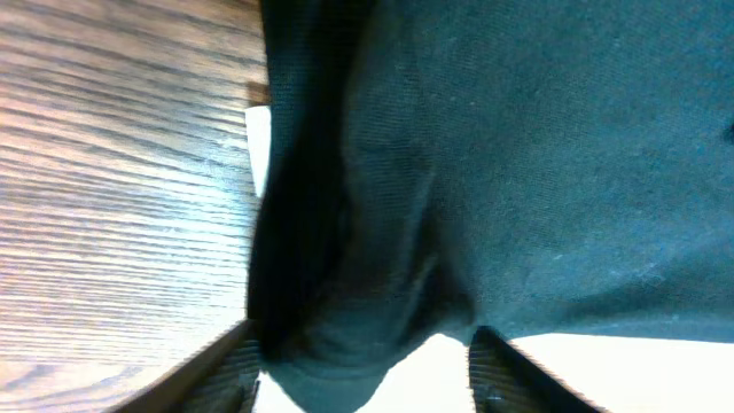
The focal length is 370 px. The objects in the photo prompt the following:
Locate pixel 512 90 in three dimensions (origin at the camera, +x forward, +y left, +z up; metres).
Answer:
(0.086, -0.033, 0.027)

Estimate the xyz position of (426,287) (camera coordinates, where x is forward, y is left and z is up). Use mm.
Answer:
(118, -18, -25)

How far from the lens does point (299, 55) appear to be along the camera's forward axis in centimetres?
7.9

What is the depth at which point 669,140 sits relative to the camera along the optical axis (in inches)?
3.80

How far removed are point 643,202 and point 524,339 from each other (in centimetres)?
7.8

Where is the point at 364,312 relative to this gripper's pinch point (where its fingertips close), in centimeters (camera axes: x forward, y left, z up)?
(1.7, 0.1, 0.2)

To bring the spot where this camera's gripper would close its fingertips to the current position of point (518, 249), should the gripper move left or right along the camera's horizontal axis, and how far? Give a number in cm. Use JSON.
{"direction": "right", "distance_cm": 4.7}

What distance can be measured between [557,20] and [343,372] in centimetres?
11.4

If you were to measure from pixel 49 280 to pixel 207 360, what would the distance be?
0.276ft

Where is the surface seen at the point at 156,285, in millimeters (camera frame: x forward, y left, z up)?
(121, 70, -25)

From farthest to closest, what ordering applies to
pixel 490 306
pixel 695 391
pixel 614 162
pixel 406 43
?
1. pixel 695 391
2. pixel 490 306
3. pixel 614 162
4. pixel 406 43

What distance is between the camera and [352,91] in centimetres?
8.3

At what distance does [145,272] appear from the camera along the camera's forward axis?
0.117m

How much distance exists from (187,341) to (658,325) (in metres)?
0.182

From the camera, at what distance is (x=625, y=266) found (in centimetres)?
12.2

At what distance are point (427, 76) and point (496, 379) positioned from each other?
6.7 cm

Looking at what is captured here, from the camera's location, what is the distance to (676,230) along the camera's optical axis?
0.113 m

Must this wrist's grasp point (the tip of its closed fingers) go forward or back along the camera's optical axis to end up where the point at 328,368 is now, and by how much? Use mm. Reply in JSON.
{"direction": "forward", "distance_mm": 23}

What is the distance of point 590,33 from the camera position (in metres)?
0.079

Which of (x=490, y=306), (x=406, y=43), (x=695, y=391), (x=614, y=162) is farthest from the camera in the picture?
(x=695, y=391)

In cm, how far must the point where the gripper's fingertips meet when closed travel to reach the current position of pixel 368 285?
1.8

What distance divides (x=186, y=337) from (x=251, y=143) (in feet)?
0.295

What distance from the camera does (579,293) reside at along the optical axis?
129 millimetres

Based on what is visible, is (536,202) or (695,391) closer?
(536,202)

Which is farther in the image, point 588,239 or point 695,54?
point 588,239

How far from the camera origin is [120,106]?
84 millimetres
